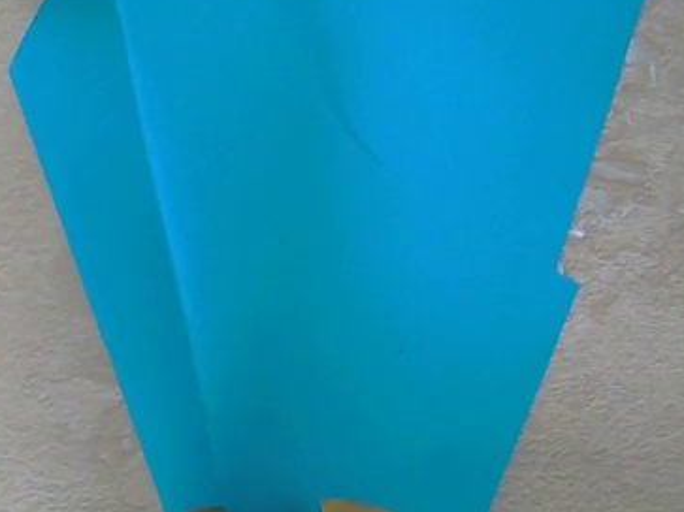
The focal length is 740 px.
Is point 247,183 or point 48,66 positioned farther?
point 48,66

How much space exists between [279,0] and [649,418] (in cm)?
8.4

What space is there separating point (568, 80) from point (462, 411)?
5.5cm

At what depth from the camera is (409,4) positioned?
4.71 inches

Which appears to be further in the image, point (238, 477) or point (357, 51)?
point (357, 51)

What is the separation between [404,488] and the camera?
10.7cm

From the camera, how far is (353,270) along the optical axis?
0.365ft

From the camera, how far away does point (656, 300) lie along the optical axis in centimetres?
11.9

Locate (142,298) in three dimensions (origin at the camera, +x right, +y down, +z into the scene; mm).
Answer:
(-32, 7, 115)

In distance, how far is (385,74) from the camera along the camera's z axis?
11.7cm

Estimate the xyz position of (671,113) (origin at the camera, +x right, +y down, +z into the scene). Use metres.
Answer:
(0.053, -0.023, 0.126)

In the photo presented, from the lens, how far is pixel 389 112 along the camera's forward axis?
4.60 inches

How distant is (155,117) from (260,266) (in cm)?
2.5

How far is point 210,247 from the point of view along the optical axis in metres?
0.100

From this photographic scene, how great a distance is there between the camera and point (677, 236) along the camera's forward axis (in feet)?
0.397

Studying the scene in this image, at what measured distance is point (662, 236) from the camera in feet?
0.397

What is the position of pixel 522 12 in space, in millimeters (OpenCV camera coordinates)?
(29, -39, 122)

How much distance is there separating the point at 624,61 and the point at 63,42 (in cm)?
9.5

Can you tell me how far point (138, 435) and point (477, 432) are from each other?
0.170 ft

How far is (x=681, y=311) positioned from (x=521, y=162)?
0.033m
